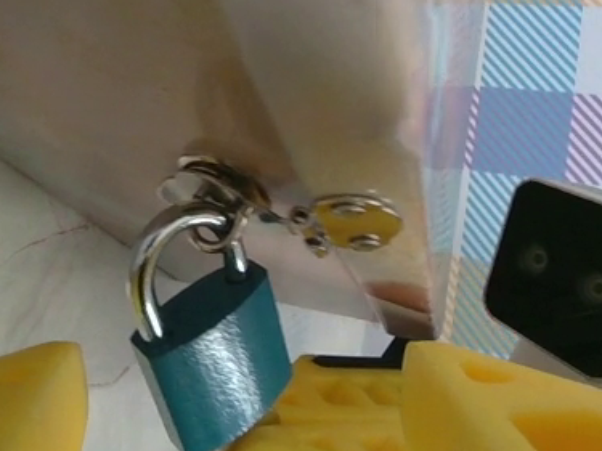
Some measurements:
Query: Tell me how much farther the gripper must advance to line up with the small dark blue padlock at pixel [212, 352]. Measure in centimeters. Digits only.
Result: 0.6
